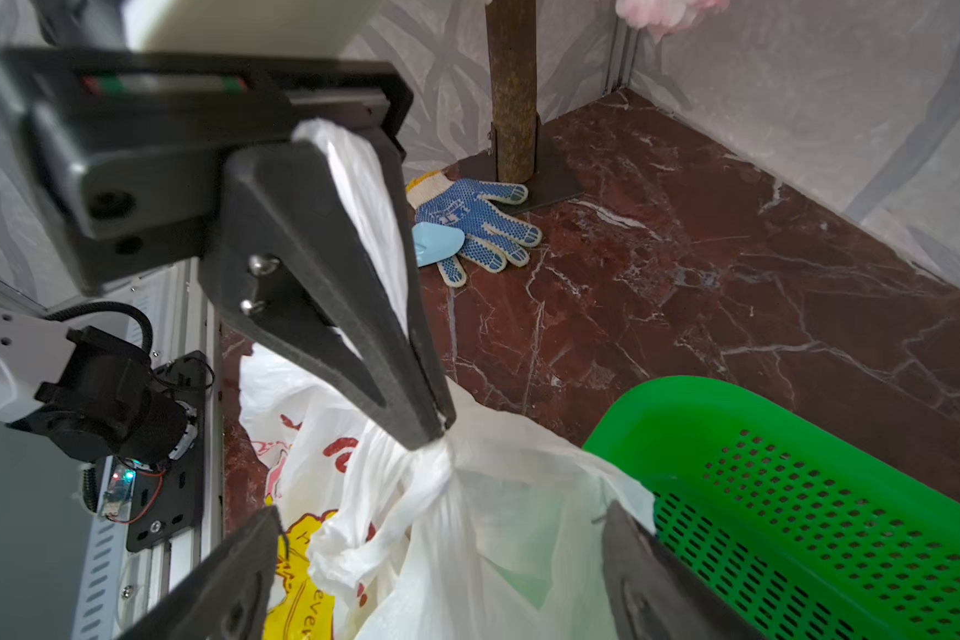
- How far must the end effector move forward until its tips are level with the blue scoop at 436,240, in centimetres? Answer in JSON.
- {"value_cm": 40.7}
